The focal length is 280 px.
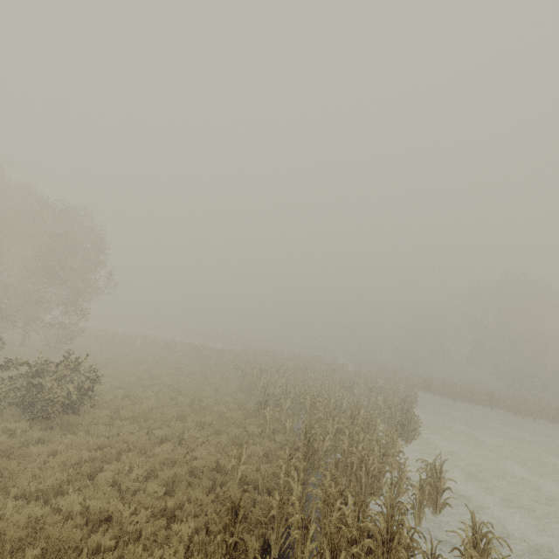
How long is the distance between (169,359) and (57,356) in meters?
9.04

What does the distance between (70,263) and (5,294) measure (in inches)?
172

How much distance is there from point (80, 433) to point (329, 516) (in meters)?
8.52

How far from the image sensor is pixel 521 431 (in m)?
22.1

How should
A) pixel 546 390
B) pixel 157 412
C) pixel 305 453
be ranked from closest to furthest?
pixel 305 453, pixel 157 412, pixel 546 390

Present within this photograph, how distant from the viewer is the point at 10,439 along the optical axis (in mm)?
8719

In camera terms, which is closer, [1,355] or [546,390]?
[1,355]

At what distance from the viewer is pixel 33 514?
590 centimetres

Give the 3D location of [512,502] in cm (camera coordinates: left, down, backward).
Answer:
(-894, 857, -1073)

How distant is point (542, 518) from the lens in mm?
9953

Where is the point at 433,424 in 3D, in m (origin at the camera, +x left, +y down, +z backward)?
(-11.13, 10.50, -20.17)

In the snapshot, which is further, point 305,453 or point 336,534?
point 305,453

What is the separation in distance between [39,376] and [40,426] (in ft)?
5.93

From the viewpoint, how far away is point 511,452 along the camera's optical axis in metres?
16.9

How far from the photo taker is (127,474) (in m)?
7.74

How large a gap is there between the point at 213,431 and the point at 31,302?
20.9 metres

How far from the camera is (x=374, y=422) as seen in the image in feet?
42.1

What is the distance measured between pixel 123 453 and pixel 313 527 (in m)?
7.01

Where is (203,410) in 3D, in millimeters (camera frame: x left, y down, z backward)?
(4050, 7001, -14984)

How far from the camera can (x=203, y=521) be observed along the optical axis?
638cm

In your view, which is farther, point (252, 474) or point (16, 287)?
point (16, 287)

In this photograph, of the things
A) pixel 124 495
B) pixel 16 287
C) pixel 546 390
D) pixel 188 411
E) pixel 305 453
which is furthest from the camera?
pixel 546 390
